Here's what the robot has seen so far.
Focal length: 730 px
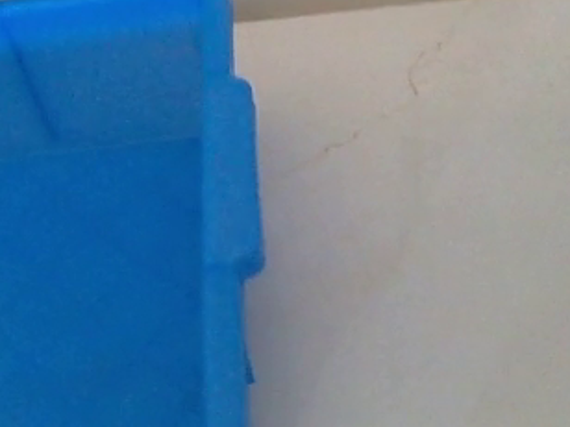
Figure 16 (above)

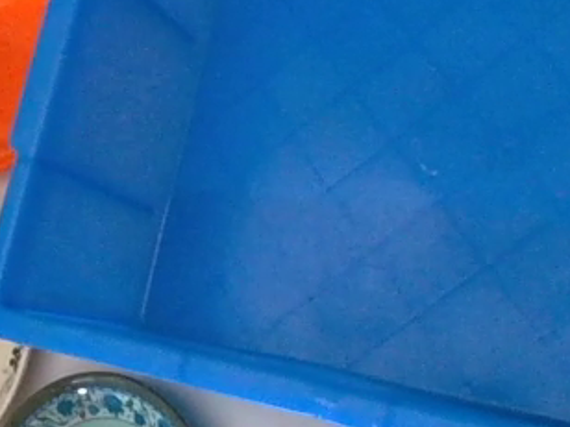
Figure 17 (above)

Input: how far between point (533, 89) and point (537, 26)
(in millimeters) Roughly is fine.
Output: 29
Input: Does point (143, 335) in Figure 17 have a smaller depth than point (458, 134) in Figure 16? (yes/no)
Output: yes
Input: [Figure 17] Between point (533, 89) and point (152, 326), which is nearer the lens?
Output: point (533, 89)
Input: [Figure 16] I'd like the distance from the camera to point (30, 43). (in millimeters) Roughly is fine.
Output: 348
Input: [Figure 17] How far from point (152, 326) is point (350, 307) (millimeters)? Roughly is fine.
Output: 104
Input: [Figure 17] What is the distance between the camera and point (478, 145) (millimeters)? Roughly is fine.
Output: 316
